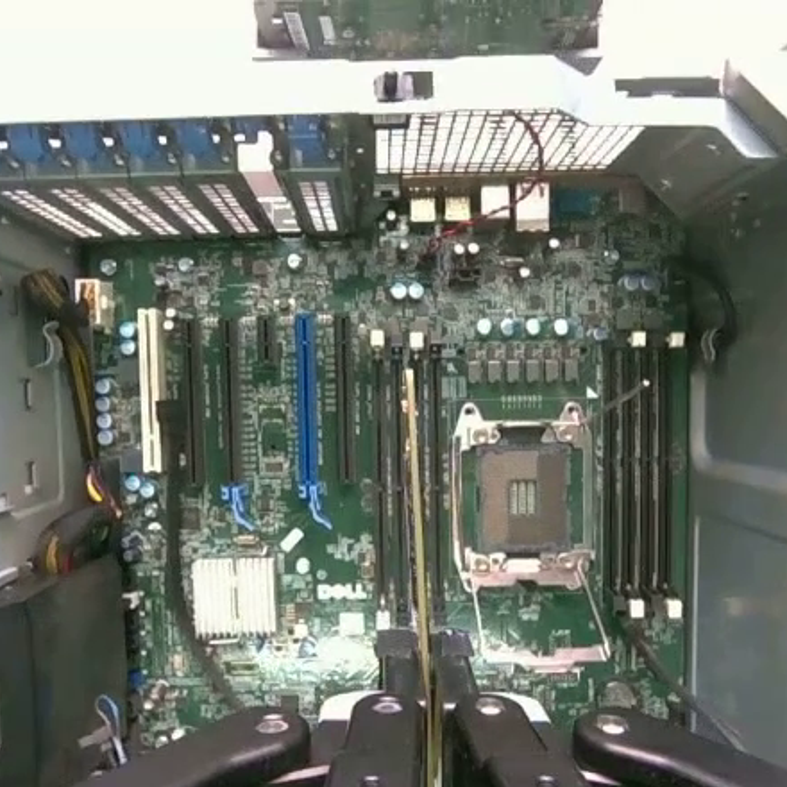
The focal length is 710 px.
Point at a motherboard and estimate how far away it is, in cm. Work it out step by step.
Location: (278, 374)
Endpoints: (122, 487), (686, 456)
Apparent size = sqrt((686 - 122)^2 + (487 - 456)^2) = 565 px
True size: about 30.8 cm
Depth = focal length * true size / apparent size = 710 * 30.8 / 565 = 38.7 cm
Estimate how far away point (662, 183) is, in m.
0.313
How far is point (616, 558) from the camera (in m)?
0.386
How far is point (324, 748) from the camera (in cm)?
10.4
